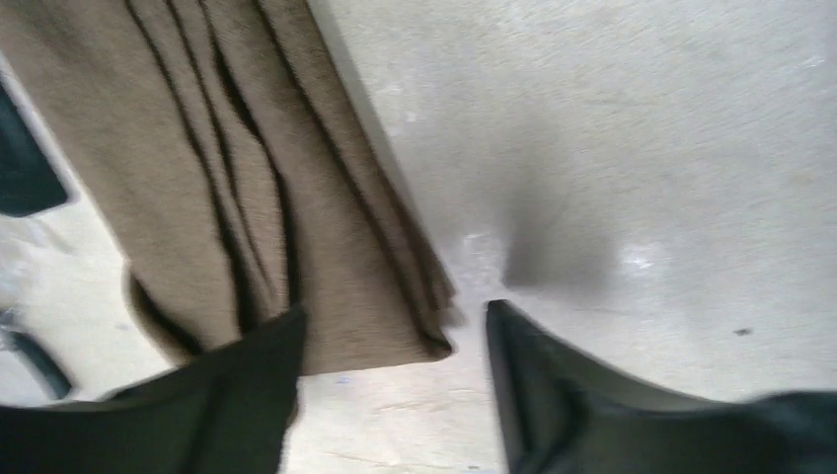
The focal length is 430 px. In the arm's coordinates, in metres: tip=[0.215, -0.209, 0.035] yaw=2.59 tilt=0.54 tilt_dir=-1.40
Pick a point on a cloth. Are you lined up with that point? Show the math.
Cloth: at (187, 93)
Where the gripper would land: (423, 285)
Offset right in the image ≈ -0.096 m
Offset up in the image ≈ 0.068 m
Image right, in the arm's axes = (cos(yaw), sin(yaw)) = (cos(2.59), sin(2.59)) = (-0.852, 0.524)
Image up, in the arm's axes = (-sin(yaw), cos(yaw)) = (-0.524, -0.852)
Move = offset right × image right + offset up × image up = -0.096 × (-0.852, 0.524) + 0.068 × (-0.524, -0.852) = (0.046, -0.108) m
Target = tip + move = (0.215, -0.209) + (0.046, -0.108) = (0.261, -0.317) m
Distance to move = √(0.046² + (-0.108)²) = 0.117 m
Lined up (within 0.02 m)? 0.117 ≥ 0.02, so no
